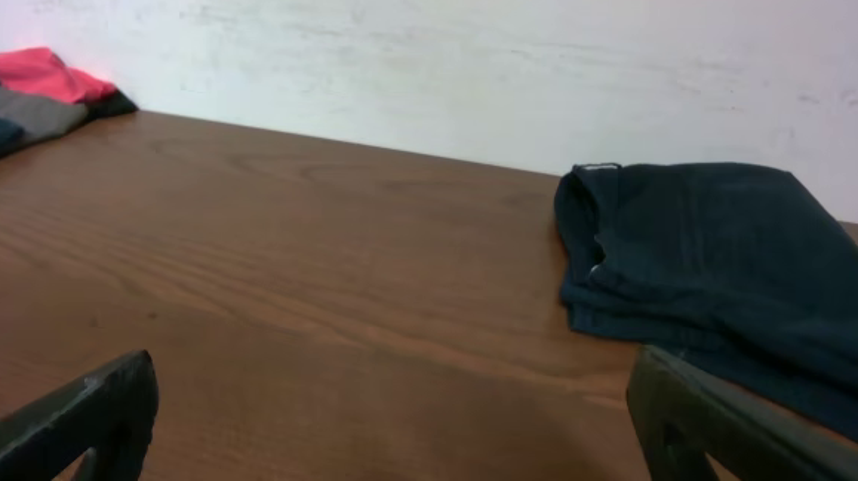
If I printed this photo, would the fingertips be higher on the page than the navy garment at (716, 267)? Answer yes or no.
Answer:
No.
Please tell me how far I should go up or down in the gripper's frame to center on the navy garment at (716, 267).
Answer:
Down 13.8 cm.
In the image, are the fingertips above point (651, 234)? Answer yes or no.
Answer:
No.
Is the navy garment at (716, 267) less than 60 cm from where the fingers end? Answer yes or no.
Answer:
Yes.
